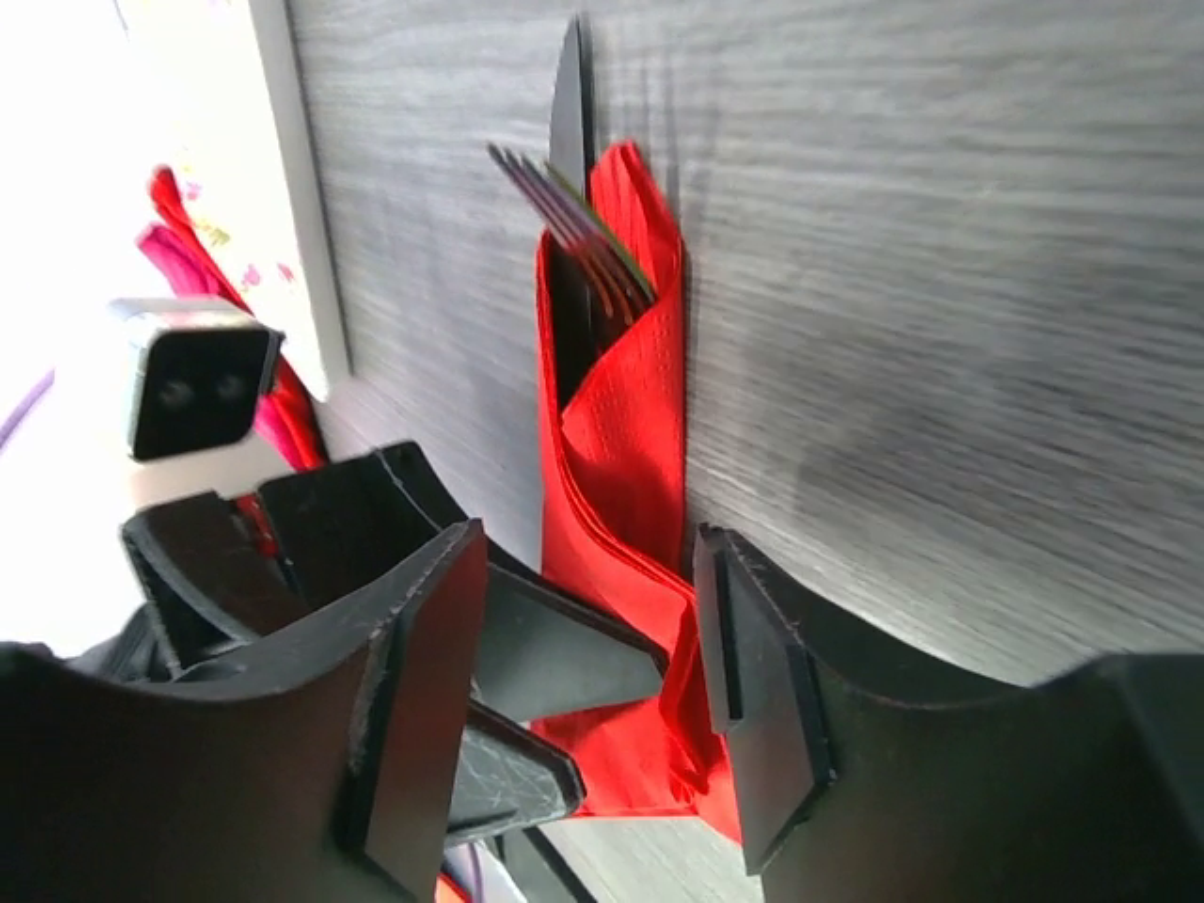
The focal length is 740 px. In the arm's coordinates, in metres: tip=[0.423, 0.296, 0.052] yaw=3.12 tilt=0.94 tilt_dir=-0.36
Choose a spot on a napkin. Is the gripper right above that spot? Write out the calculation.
Napkin: at (633, 559)
Spot straight below the gripper: (717, 475)
Offset right in the picture: about -0.008 m
Offset up in the picture: about -0.021 m
Picture right, in the arm's axes = (cos(yaw), sin(yaw)) = (cos(3.12), sin(3.12)) = (-1.000, 0.022)
Picture up, in the arm's axes = (-sin(yaw), cos(yaw)) = (-0.022, -1.000)
Move = offset right * picture right + offset up * picture up = -0.008 * (-1.000, 0.022) + (-0.021) * (-0.022, -1.000) = (0.008, 0.021) m
New position = tip + move = (0.423, 0.296) + (0.008, 0.021) = (0.431, 0.317) m
Distance to move = sqrt(0.008^2 + 0.021^2) = 0.022 m
Lined up (within 0.02 m)? 0.022 >= 0.02, so no
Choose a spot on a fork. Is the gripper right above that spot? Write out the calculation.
Fork: at (621, 286)
Spot straight below the gripper: (717, 475)
Offset right in the picture: about -0.026 m
Offset up in the picture: about 0.038 m
Picture right, in the arm's axes = (cos(yaw), sin(yaw)) = (cos(3.12), sin(3.12)) = (-1.000, 0.022)
Picture up, in the arm's axes = (-sin(yaw), cos(yaw)) = (-0.022, -1.000)
Move = offset right * picture right + offset up * picture up = -0.026 * (-1.000, 0.022) + 0.038 * (-0.022, -1.000) = (0.025, -0.039) m
New position = tip + move = (0.423, 0.296) + (0.025, -0.039) = (0.448, 0.257) m
Distance to move = sqrt(0.025^2 + (-0.039)^2) = 0.046 m
Lined up (within 0.02 m)? 0.046 >= 0.02, so no
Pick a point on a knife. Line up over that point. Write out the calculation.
Knife: at (570, 142)
Spot straight below the gripper: (717, 475)
Offset right in the picture: about -0.048 m
Offset up in the picture: about 0.064 m
Picture right, in the arm's axes = (cos(yaw), sin(yaw)) = (cos(3.12), sin(3.12)) = (-1.000, 0.022)
Picture up, in the arm's axes = (-sin(yaw), cos(yaw)) = (-0.022, -1.000)
Move = offset right * picture right + offset up * picture up = -0.048 * (-1.000, 0.022) + 0.064 * (-0.022, -1.000) = (0.047, -0.065) m
New position = tip + move = (0.423, 0.296) + (0.047, -0.065) = (0.470, 0.231) m
Distance to move = sqrt(0.047^2 + (-0.065)^2) = 0.080 m
Lined up already (within 0.02 m)? 0.080 >= 0.02, so no
